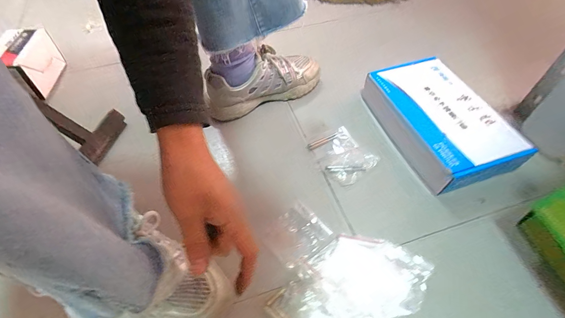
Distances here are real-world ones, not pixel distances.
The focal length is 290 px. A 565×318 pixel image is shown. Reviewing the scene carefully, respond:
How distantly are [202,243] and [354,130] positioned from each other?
0.447 m

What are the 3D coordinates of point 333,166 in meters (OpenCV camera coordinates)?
(0.084, 0.013, 0.482)

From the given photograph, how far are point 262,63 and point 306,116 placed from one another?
0.132 m

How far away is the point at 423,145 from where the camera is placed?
1.481 ft

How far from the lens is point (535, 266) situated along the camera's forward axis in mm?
374

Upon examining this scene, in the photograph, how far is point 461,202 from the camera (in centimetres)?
44.2

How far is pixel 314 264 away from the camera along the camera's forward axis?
0.379 metres

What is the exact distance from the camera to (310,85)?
1.933 ft

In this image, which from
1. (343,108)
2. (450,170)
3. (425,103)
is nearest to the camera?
(450,170)

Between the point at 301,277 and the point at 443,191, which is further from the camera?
the point at 443,191

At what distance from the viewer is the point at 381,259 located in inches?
14.92

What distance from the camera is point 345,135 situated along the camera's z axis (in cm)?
52.5

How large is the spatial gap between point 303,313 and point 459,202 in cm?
28.5

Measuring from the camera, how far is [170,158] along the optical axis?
226 millimetres

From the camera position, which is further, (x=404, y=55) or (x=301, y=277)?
(x=404, y=55)

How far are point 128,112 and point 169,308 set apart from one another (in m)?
0.387

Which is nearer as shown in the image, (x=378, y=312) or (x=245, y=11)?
(x=378, y=312)

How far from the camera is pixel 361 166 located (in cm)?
48.5

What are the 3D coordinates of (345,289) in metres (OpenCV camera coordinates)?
(0.078, 0.163, 0.362)

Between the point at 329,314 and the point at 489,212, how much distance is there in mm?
275

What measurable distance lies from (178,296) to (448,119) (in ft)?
1.538

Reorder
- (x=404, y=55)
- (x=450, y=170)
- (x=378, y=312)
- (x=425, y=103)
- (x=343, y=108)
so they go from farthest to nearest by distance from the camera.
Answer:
(x=404, y=55), (x=343, y=108), (x=425, y=103), (x=450, y=170), (x=378, y=312)

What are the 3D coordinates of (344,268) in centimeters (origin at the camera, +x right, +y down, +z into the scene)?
(8.0, 14.2, 37.5)
